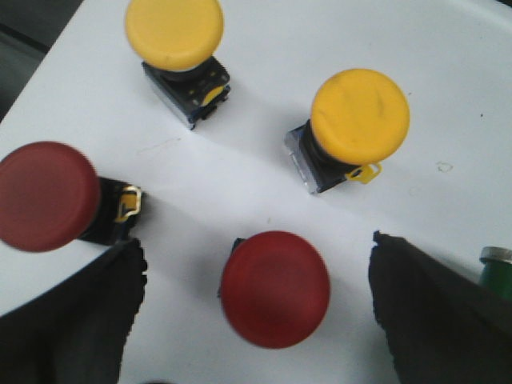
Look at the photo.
(1) If the photo were rotated 90 degrees clockwise, which would be further right: the red button at (x=274, y=286) or the yellow button at (x=360, y=110)?
Solution: the yellow button
(2) From the camera's view, which side of the red button at (x=274, y=286) should I push, right or left, to slide it away from the yellow button at (x=360, y=110)?
Solution: right
(3) If I put my fingers on the left side of the red button at (x=274, y=286), from the camera's view, are they between the red button at (x=274, y=286) and the yellow button at (x=360, y=110)?
Solution: no
